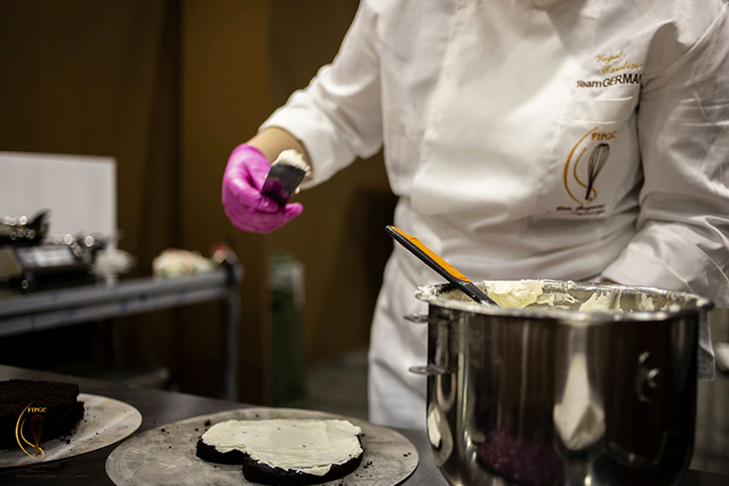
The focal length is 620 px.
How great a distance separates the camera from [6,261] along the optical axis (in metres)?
2.17

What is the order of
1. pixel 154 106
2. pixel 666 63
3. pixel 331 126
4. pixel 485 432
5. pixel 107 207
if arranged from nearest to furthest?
pixel 485 432 → pixel 666 63 → pixel 331 126 → pixel 107 207 → pixel 154 106

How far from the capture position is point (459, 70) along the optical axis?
1.14 metres

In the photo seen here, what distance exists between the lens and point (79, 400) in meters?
0.92

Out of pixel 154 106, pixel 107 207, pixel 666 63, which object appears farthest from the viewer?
pixel 154 106

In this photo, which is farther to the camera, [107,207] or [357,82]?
[107,207]

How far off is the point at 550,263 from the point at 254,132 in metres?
2.95

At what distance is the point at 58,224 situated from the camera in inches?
112

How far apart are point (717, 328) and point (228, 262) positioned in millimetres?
2335

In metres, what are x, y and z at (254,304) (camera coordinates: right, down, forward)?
(-0.68, 0.38, 3.84)

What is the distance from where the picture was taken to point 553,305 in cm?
73

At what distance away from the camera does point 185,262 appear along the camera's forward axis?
2891 mm

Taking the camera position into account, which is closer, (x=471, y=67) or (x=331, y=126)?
(x=471, y=67)

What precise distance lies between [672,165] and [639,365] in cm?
59

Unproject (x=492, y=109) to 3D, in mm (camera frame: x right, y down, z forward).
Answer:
(227, -237, 1098)

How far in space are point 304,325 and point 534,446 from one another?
13.6 ft

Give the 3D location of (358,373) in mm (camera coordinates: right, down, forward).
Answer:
(-49, 1013, 4781)

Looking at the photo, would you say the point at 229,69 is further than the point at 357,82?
Yes

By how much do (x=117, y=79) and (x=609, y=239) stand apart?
315 centimetres

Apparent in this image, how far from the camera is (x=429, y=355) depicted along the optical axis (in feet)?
1.97

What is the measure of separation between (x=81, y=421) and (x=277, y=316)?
313 cm

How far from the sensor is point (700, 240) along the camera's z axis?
0.96 meters

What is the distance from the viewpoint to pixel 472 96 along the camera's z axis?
44.0 inches
